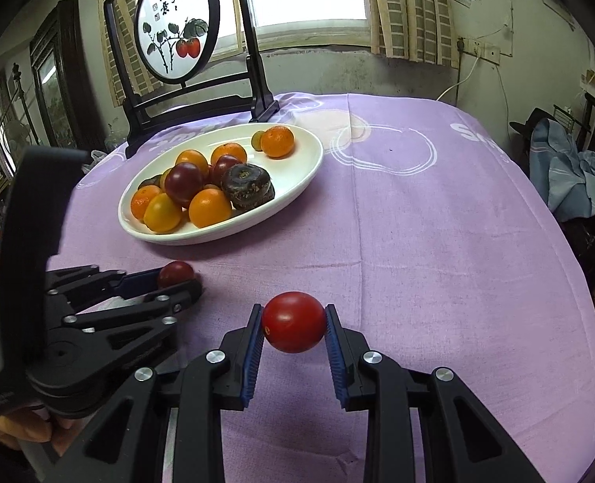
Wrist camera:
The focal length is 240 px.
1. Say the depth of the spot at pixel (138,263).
21.1 cm
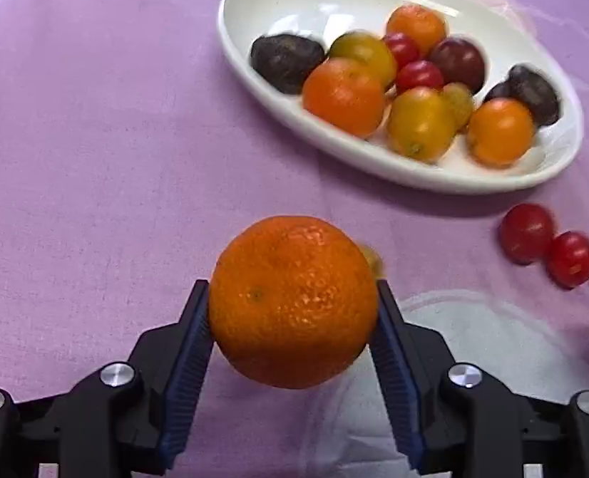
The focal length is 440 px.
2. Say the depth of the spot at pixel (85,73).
23.5 cm
